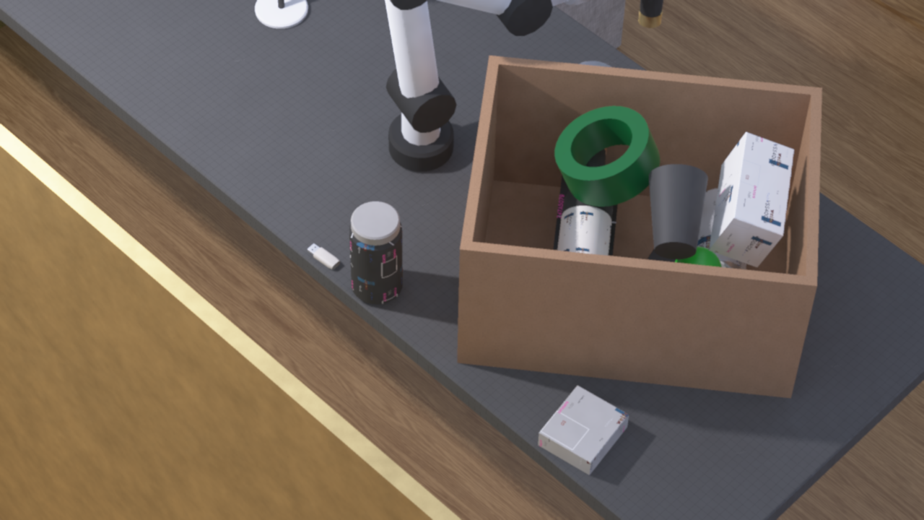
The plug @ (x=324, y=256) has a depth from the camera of 2.8 m.
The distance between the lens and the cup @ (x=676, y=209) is 2.6 m.
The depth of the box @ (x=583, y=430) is 2.6 m.
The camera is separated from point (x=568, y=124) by 2.7 m.
